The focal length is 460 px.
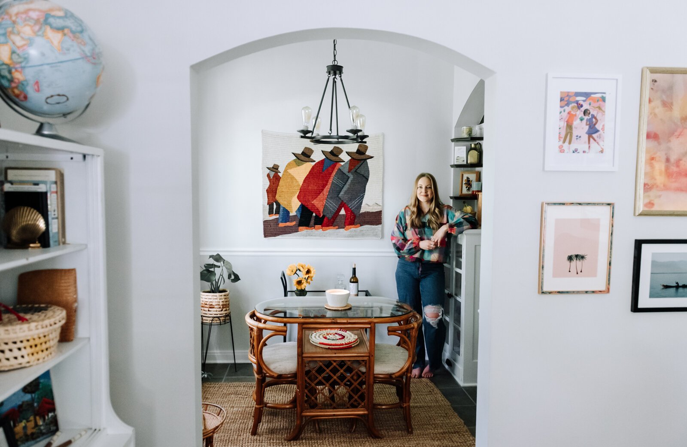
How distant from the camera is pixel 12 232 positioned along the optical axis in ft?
4.37

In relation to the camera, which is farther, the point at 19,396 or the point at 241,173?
the point at 241,173

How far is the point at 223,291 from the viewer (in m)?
3.77

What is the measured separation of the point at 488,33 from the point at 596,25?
442mm

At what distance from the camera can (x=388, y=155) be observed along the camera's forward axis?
402 cm

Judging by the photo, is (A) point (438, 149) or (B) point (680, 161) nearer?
(B) point (680, 161)

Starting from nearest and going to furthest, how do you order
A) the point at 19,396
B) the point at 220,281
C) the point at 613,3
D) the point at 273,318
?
the point at 19,396, the point at 613,3, the point at 273,318, the point at 220,281

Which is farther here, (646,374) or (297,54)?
(297,54)

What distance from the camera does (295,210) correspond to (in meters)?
3.99

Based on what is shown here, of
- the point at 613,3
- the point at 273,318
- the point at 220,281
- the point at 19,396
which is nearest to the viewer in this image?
the point at 19,396

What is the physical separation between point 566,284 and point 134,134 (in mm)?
1785

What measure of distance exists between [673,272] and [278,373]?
207 centimetres

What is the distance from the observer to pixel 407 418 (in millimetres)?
2877

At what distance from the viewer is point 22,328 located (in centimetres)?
123

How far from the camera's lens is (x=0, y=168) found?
54.7 inches

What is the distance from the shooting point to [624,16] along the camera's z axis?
179 cm

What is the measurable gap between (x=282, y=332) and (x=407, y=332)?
38.1 inches

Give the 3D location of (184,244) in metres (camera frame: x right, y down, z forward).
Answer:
(-0.59, 0.08, 1.70)

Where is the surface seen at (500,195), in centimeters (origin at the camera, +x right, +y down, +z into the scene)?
(62, -11, 181)

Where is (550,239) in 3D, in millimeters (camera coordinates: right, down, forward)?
(830, 64, 1830)

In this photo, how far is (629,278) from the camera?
189cm

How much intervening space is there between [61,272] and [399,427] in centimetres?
230

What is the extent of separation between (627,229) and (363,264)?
7.91ft
